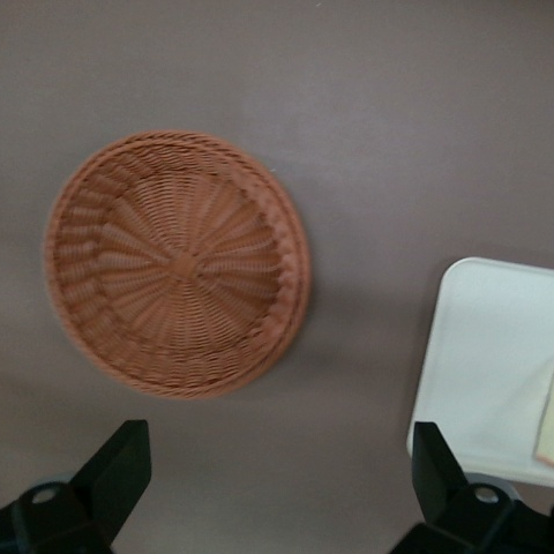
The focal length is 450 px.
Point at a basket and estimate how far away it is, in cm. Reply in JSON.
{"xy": [178, 256], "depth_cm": 51.9}
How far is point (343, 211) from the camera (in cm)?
51.6
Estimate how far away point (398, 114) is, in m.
0.496
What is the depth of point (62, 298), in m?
0.496
